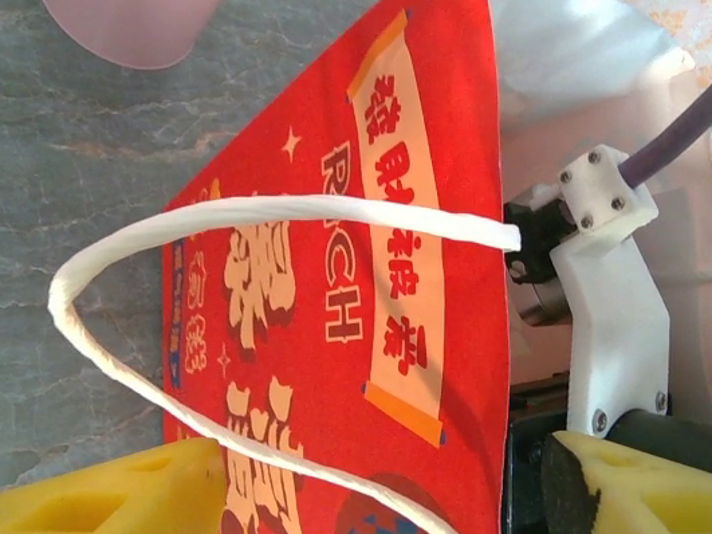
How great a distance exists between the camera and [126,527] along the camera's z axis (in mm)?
64

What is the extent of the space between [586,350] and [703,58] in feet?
2.444

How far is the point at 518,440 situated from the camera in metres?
0.127

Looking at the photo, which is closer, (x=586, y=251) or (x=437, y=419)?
(x=437, y=419)

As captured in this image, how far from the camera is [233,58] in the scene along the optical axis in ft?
1.404

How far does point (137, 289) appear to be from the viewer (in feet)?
1.096

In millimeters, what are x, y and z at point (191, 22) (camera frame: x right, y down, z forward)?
(-109, -162, 350)

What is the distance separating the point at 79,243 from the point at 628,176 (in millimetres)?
301

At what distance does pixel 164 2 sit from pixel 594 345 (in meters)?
0.311

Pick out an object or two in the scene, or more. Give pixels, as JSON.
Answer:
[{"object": "handle", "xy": [153, 231]}]

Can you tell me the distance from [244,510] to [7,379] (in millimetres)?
172

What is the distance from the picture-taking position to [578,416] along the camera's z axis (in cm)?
13.7

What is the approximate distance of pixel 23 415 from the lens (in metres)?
0.282

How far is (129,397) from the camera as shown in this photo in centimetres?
31.5

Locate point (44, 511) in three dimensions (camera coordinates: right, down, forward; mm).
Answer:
(-41, 33, 71)

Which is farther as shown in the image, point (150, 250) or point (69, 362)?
point (150, 250)

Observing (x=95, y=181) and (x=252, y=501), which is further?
(x=95, y=181)

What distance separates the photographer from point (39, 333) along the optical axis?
11.67 inches
